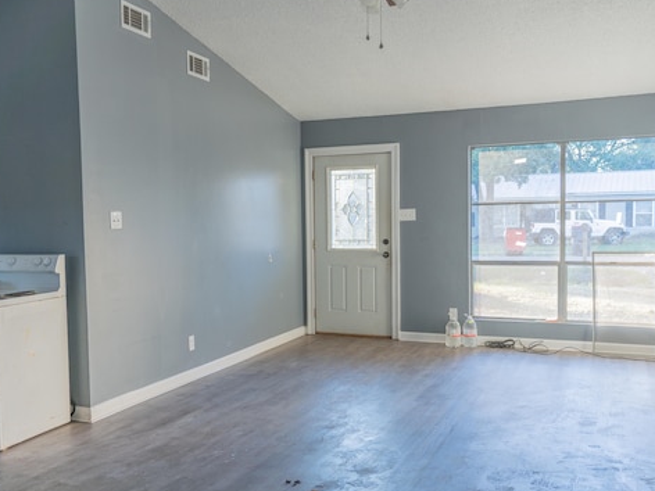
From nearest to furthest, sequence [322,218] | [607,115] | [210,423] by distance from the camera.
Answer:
1. [210,423]
2. [607,115]
3. [322,218]

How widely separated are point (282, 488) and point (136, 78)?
120 inches

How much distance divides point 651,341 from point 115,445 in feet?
16.4

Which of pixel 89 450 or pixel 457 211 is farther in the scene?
pixel 457 211

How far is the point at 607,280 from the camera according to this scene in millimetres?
6239

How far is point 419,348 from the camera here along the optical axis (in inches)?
254

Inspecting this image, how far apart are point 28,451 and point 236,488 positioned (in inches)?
54.5

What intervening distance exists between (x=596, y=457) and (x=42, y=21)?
4317 mm

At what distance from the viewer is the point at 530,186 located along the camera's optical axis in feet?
21.3

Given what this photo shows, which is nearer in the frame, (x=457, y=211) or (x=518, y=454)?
(x=518, y=454)

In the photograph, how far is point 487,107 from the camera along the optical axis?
653cm

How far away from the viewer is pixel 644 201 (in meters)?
6.11

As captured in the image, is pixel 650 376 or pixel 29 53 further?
pixel 650 376

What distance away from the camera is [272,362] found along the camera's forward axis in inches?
229

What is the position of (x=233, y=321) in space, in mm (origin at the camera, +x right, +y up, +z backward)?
(-876, -706, -5758)

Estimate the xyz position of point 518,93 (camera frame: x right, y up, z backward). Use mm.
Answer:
(1839, 1469, -6165)

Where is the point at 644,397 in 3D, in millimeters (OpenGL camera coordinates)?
(2294, -1104, -4650)

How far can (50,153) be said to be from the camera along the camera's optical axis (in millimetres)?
4059

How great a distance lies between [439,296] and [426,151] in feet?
5.11

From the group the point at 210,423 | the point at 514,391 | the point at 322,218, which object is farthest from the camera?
the point at 322,218

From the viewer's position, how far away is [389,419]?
412cm

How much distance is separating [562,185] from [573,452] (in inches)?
136

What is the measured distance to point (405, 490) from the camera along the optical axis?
3014 mm
